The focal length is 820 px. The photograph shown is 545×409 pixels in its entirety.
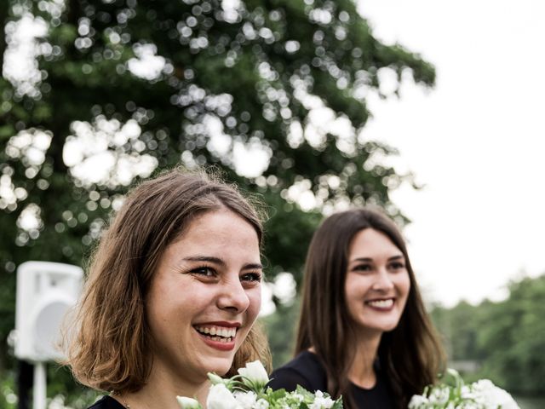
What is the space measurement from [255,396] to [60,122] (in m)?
10.9

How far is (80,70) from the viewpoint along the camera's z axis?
10.9 metres

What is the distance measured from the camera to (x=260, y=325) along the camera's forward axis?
284cm

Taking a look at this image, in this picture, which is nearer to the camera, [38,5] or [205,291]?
[205,291]

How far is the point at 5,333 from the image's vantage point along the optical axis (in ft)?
37.5

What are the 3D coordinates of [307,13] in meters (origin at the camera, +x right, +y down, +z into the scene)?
(0.54, -2.92, 12.55)

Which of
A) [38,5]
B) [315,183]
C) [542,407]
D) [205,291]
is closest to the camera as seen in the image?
[205,291]

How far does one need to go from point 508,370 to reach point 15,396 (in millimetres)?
57571

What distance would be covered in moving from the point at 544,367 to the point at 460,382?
61.6 metres

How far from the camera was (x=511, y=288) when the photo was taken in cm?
6875

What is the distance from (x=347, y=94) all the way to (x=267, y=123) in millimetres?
1387

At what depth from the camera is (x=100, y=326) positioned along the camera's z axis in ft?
7.22

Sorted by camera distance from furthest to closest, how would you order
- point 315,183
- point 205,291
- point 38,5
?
point 315,183 → point 38,5 → point 205,291

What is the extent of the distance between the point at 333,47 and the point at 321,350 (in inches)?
389

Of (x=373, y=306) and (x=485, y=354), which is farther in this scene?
(x=485, y=354)

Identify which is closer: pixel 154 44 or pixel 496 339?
pixel 154 44

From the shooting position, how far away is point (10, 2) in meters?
11.4

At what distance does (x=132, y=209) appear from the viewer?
2.29m

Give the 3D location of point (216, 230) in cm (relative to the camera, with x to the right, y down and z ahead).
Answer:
(-14, 7, 208)

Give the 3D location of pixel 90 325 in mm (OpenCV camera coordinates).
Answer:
(-496, 331, 2240)

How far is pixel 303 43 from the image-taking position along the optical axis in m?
12.9

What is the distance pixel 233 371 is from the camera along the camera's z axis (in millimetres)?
2422

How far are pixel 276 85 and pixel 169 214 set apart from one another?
9.56 metres
